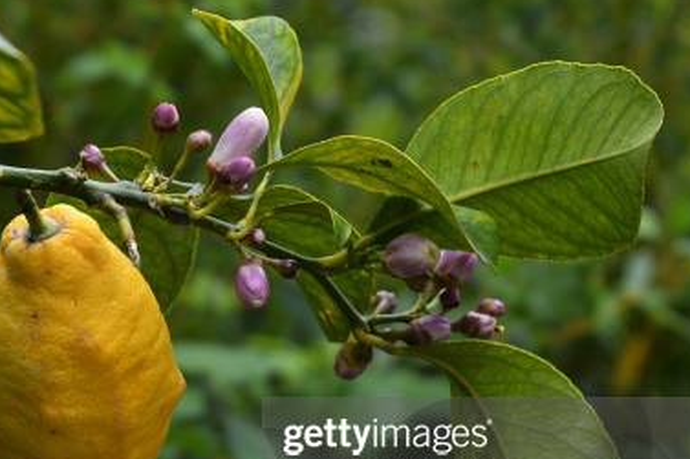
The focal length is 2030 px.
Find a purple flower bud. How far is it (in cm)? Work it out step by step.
Position in the image: (240, 138)
Edges: (209, 169), (264, 112)
Span in the image = √((264 − 209)² + (169 − 112)²) = 79 px
Physical span ≈ 2.3 cm
Distance from the camera = focal length × physical span ÷ span in the image = 2030 × 2.3 ÷ 79 = 59.1 cm
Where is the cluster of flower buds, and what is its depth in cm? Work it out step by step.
Position in the image: (440, 282)
Edges: (387, 245), (493, 337)
Span in the image = √((493 − 387)² + (337 − 245)²) = 140 px
Physical span ≈ 4.0 cm
Distance from the camera = focal length × physical span ÷ span in the image = 2030 × 4.0 ÷ 140 = 58.0 cm
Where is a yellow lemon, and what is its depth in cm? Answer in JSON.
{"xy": [64, 366], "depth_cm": 56.6}
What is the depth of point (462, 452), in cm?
60.7
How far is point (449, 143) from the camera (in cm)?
59.3
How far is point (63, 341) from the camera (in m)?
0.57
